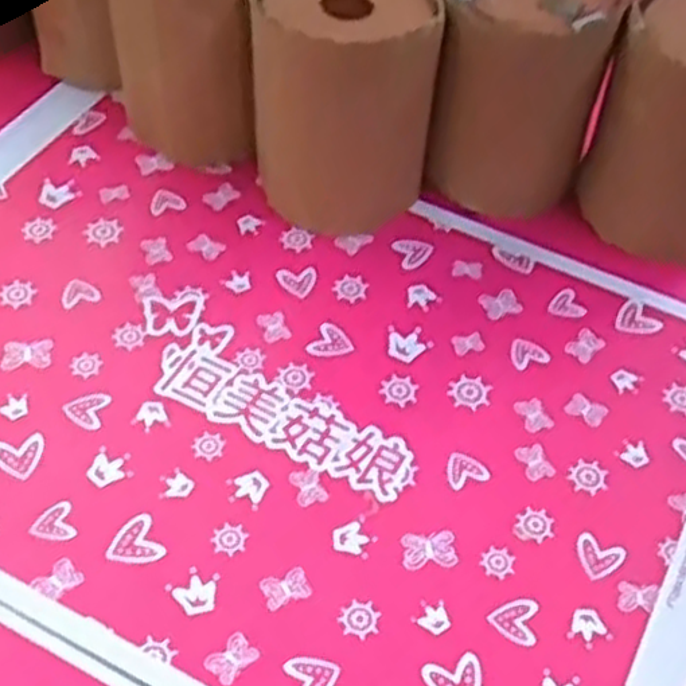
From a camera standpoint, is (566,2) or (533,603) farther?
(566,2)

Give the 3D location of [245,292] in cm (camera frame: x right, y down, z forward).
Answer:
(-4.6, -2.4, 47.4)

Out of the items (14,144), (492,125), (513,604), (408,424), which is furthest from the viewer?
(14,144)

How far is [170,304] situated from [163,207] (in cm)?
6.7

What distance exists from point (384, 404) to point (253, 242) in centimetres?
11.4

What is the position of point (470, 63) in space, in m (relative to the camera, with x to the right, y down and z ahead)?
(0.057, -0.125, 0.456)

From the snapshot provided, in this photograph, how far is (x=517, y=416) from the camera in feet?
1.44

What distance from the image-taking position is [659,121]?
0.45 m

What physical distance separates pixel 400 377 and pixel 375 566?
0.09 meters

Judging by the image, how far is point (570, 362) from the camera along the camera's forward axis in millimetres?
456

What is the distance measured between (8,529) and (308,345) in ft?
0.50

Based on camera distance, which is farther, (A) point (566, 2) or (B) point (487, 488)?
(A) point (566, 2)

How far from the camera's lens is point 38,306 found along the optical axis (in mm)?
465

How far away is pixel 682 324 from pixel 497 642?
0.19 m

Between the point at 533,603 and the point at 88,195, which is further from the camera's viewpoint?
the point at 88,195

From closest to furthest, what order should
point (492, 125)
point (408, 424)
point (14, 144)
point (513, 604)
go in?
1. point (513, 604)
2. point (408, 424)
3. point (492, 125)
4. point (14, 144)

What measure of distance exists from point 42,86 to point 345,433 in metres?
0.28

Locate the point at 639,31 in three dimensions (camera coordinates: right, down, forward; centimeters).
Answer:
(12.8, -13.5, 44.1)

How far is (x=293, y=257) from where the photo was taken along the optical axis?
49.0 centimetres

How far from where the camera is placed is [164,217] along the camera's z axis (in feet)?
1.66

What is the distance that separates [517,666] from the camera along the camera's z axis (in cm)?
36.3

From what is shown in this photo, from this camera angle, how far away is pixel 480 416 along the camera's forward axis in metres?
0.43

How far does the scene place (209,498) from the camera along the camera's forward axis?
40.4cm
